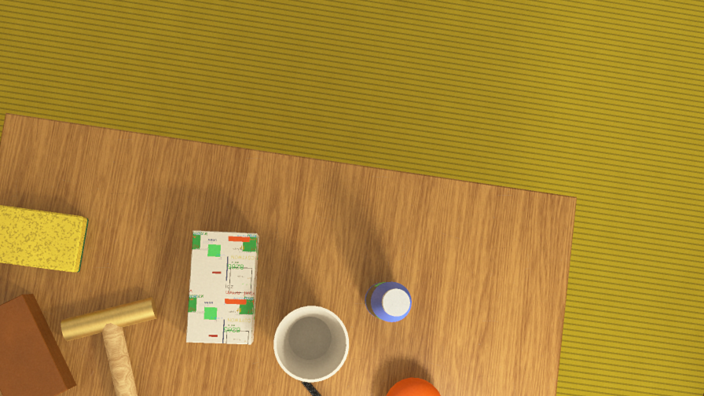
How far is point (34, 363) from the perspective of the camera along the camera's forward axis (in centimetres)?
94.0

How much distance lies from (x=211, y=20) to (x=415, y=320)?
1.069 meters

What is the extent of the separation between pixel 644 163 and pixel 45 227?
4.557 feet

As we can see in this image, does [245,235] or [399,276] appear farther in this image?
[399,276]

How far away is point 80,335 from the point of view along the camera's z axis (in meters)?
0.966

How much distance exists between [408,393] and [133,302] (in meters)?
0.350

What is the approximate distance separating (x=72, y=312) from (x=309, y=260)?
299mm

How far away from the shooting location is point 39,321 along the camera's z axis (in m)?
0.960

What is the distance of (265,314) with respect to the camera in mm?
1005

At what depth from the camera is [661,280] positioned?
183.7 cm

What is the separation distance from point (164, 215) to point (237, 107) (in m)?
0.836

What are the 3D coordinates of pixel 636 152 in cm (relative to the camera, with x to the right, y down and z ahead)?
(66.6, -10.6, 186.7)

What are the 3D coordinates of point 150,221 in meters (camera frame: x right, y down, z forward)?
(-0.254, 0.029, 1.008)

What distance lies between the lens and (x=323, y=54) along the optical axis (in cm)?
184.2

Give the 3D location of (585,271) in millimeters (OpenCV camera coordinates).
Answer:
(535, 168, 1827)

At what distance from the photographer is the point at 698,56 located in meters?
1.904

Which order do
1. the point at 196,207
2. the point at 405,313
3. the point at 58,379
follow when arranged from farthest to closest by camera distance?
the point at 196,207
the point at 58,379
the point at 405,313

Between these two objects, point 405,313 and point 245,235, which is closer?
point 405,313

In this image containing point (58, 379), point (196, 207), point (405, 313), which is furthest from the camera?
point (196, 207)

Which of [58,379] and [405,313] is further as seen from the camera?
[58,379]

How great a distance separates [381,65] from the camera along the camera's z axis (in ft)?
6.063

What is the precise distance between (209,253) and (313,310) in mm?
143

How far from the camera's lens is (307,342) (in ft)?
3.284
